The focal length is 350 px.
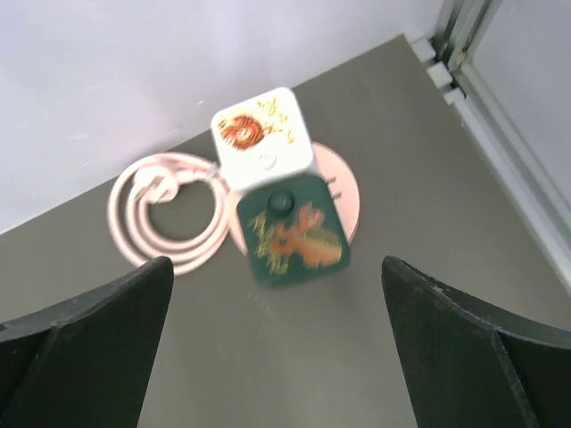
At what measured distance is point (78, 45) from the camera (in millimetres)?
195

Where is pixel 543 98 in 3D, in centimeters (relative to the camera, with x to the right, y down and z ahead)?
(19.4, -8.9, 26.0)

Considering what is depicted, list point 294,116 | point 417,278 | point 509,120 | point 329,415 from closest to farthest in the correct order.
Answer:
1. point 417,278
2. point 294,116
3. point 329,415
4. point 509,120

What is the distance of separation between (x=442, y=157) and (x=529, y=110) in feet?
0.26

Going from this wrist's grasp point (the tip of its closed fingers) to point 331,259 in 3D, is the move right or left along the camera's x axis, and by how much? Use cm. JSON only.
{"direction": "right", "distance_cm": 2.9}

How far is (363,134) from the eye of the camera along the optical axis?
29.4 centimetres

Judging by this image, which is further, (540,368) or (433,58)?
(433,58)

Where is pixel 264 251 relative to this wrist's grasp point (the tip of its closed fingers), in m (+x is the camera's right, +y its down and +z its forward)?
(-0.008, 0.000, 0.048)

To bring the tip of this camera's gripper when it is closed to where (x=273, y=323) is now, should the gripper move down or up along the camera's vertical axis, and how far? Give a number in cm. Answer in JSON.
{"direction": "down", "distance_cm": 6.3}

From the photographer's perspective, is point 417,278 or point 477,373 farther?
point 417,278

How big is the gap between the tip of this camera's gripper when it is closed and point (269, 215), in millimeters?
56

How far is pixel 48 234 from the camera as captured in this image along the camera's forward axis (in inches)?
12.92

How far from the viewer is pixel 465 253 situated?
260 mm

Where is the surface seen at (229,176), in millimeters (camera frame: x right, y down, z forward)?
(-34, -25, 212)

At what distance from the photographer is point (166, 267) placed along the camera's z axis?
14.0 cm

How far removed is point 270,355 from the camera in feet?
0.89

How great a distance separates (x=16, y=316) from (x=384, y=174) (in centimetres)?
35.2

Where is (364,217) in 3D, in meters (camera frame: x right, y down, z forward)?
(0.063, 0.000, 0.279)

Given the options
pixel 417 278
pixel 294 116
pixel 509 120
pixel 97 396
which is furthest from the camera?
pixel 509 120

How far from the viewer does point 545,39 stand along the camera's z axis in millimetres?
236

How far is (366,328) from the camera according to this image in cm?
26.2

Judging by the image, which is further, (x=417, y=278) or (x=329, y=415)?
(x=329, y=415)

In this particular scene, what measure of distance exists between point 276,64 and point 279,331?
21.1 cm

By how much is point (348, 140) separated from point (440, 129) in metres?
0.07

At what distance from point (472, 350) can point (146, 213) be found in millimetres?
285

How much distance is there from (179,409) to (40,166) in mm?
222

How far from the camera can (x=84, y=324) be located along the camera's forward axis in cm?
8.2
